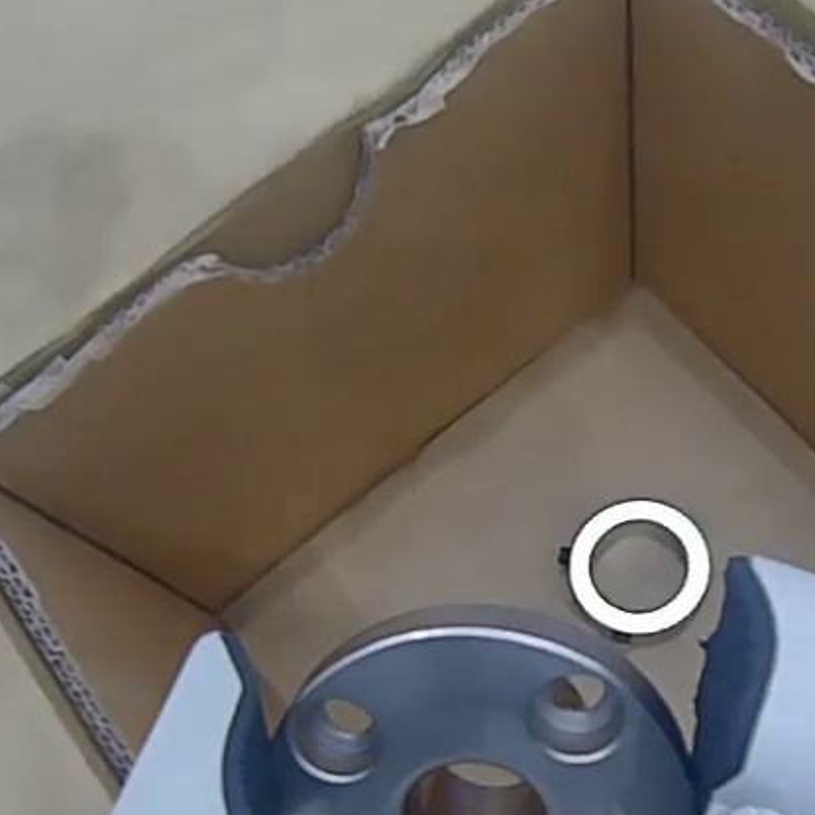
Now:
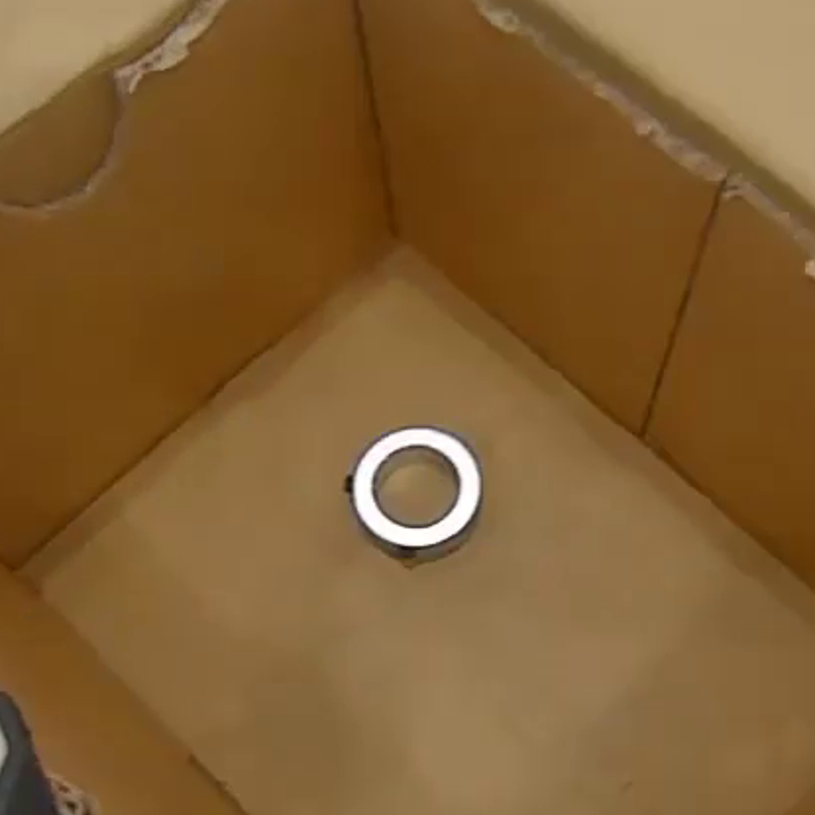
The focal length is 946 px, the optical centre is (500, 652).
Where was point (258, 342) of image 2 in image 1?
[479, 392]
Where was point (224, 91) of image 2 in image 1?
[477, 139]
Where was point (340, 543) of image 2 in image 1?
[548, 616]
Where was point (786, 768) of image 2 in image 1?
out of view
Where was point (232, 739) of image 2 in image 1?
out of view
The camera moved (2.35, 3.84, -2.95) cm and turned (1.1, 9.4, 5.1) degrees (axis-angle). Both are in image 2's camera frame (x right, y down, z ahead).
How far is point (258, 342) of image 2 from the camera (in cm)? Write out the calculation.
Same point in image 1: (479, 392)
Lens distortion: small
Without the rotation = (479, 392) rotated by (-1.1, -9.4, -5.1) degrees = (300, 417)
Shift in y = 417 - 342 = 75 px
Pixels from centre = 417 - 652 = -235 px
Depth = (focal length * move down - pixels from centre * move ahead) / shift = (946 * 3.84 - (-235) * (-2.95)) / 75 = (3632.64 - 693.25) / 75 = 2939.39 / 75 = 39.2 cm
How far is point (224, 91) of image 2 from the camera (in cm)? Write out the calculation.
Same point in image 1: (477, 139)
Lens distortion: too large to triangulate
Estimated depth ≈ 28.4 cm
